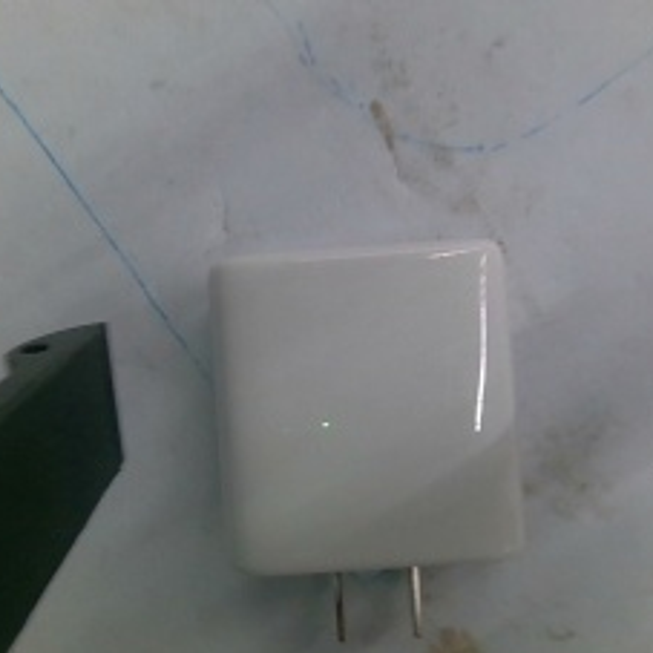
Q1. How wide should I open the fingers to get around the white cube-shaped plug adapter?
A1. To grasp the white cube-shaped plug adapter, the gripper must open about 45 mm.

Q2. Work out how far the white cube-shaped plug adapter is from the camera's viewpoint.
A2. The white cube-shaped plug adapter appears at a camera distance of 94 mm.

